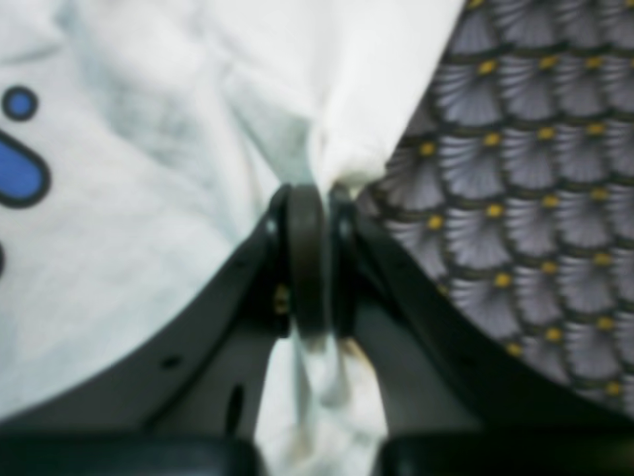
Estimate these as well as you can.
Give the depth of pixel (76, 39) relative to the camera. (Unit: m)
Answer: 0.111 m.
Which of these is closer to the viewer: pixel (437, 332) or pixel (376, 201)?
Answer: Pixel (437, 332), it seems.
What's the distance to pixel (378, 298) from the camera position? (Unit: m)
Answer: I'd estimate 0.078 m.
How far is pixel (586, 248) from where the picture was taken? (Unit: m)
Answer: Somewhere near 0.155 m.
Tell me how far into the scene pixel (493, 184) sits, measured from the camera. (Unit: m)
Answer: 0.146 m or so.
quick q: pixel (545, 305) under 0.09 m from the cam?
Answer: No.
Determine the distance from pixel (378, 298) to pixel (437, 332). (Unit: m)
Answer: Approximately 0.017 m.
